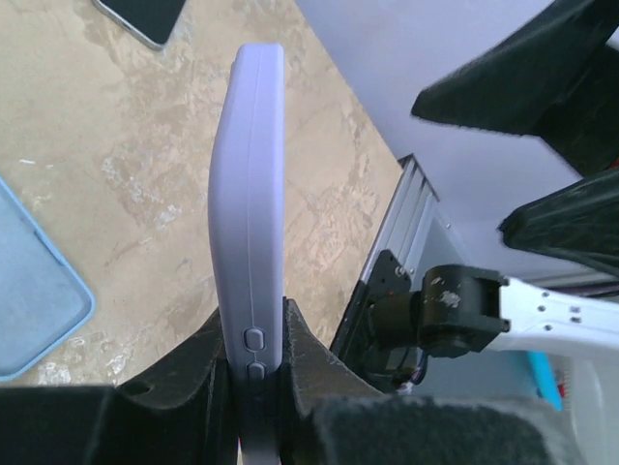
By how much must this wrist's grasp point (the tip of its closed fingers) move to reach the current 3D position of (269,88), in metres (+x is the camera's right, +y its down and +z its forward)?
(0.009, -0.054, -0.065)

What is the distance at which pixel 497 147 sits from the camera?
62.4 cm

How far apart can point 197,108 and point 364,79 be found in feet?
1.036

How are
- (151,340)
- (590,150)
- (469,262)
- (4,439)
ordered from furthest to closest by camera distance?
(469,262) → (151,340) → (590,150) → (4,439)

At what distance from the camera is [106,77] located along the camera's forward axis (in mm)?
331

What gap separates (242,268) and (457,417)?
1.63 inches

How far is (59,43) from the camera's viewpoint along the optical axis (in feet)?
1.009

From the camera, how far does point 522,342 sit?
0.407 m

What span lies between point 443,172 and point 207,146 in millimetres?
430

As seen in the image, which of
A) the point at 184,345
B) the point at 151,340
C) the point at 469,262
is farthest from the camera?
the point at 469,262

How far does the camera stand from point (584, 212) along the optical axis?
129 millimetres

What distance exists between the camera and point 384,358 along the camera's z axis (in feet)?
1.611

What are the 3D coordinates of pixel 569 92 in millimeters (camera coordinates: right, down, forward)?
(121, -65, 201)

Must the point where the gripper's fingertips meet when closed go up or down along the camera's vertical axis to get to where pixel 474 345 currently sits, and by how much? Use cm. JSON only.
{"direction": "down", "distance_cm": 8.1}

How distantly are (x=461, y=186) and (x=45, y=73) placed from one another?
595 mm

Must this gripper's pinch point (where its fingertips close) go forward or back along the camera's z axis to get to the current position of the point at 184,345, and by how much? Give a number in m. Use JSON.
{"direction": "back", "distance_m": 0.051}

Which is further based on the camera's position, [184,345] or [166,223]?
[166,223]

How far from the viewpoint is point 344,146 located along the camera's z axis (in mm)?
567

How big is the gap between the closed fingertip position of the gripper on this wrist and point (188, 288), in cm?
21.6

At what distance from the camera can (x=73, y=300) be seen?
0.273 metres

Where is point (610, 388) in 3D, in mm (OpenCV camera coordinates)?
(1000, 520, 1428)

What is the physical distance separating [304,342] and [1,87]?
11.77 inches

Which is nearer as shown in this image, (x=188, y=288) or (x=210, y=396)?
(x=210, y=396)

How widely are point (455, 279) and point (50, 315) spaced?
34.7cm

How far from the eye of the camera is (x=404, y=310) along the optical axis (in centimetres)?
45.6

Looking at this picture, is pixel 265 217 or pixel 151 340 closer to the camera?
pixel 265 217

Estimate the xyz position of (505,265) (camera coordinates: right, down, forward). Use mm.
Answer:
(348, 60, 761)
